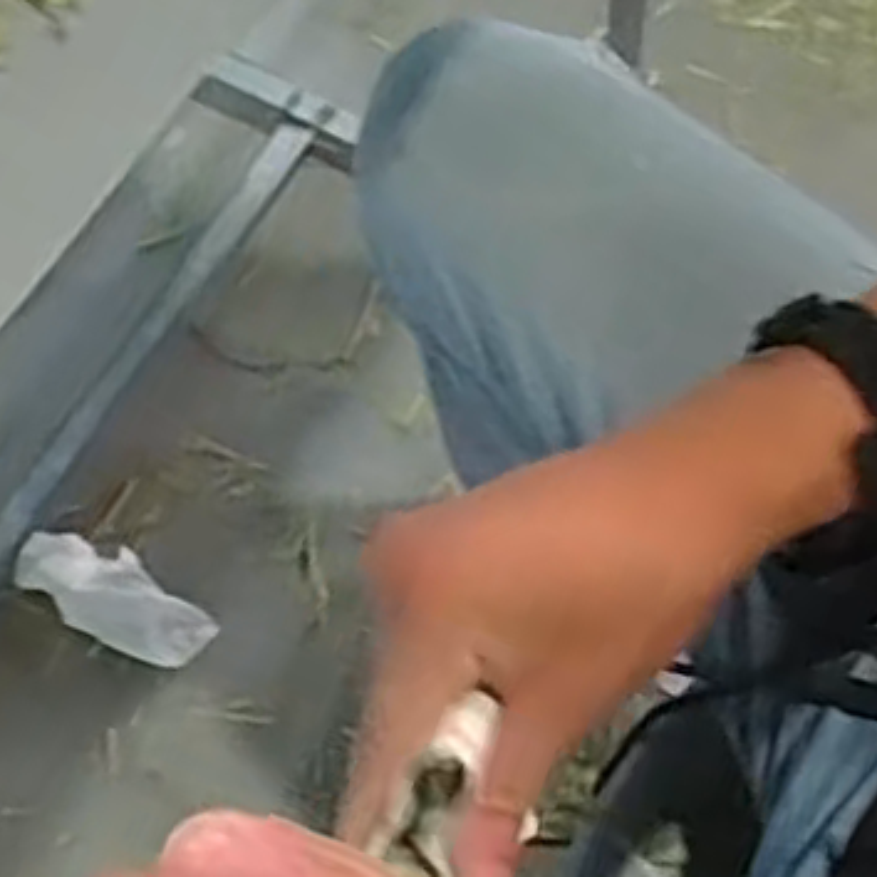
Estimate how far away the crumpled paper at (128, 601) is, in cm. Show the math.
Edge pixels: (30, 535), (190, 661)
Actual size ~ 15.3 cm
Size in pixels = sqrt((190 - 30)**2 + (661 - 535)**2) = 204 px
Focal length ~ 1510 px
Depth = focal length * actual size / size in pixels = 1510 * 15.3 / 204 = 113.2 cm
